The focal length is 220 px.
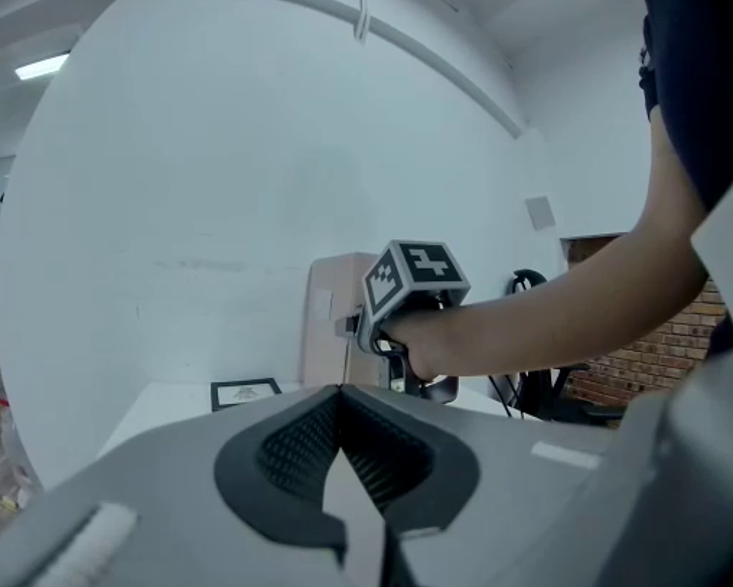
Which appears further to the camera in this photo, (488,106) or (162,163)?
(488,106)

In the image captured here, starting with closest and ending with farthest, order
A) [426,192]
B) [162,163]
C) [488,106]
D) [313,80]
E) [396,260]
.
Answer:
[396,260] < [162,163] < [313,80] < [426,192] < [488,106]

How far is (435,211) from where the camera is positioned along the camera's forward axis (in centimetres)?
75.2

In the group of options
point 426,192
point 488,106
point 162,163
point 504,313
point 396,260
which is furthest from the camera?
point 488,106

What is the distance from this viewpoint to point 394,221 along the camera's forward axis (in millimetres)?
661

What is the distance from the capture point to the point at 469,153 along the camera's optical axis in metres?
0.87

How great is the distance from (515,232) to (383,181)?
93.4 cm

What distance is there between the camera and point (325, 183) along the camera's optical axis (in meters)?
0.54

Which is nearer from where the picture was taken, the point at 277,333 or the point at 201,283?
the point at 201,283

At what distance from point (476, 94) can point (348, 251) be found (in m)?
1.24

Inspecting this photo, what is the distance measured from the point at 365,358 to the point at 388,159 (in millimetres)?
616

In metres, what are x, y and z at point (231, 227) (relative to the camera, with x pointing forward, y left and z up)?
(0.429, 0.308, 0.152)

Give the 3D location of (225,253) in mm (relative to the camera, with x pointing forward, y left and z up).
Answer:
(429, 319, 90)

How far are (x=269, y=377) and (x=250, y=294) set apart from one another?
0.710ft

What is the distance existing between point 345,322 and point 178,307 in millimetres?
396

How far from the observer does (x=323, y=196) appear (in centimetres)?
53.8

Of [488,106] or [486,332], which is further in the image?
[488,106]

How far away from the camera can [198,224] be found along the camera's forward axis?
0.39 m

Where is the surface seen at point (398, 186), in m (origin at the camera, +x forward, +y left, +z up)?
(0.663, -0.111, 0.346)

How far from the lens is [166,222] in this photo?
13.78 inches

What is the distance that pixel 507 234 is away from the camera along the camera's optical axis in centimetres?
104.8

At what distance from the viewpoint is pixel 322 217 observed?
541mm

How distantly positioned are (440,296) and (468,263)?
0.76 metres
